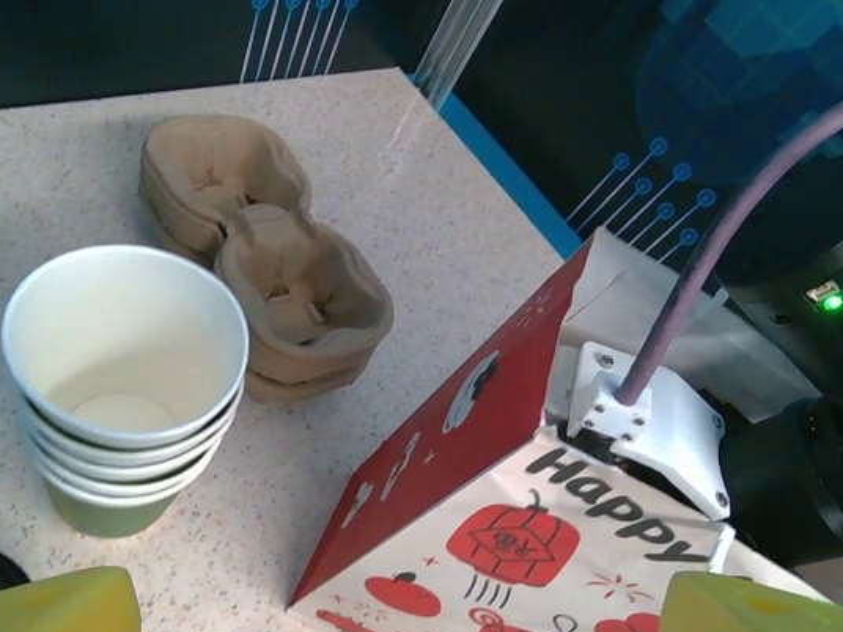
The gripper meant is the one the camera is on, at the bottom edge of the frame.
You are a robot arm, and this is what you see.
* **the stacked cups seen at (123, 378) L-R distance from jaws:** 14 centimeters to the left
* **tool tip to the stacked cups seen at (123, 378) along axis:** 21 centimeters
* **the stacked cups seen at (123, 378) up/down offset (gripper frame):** 7 centimeters down
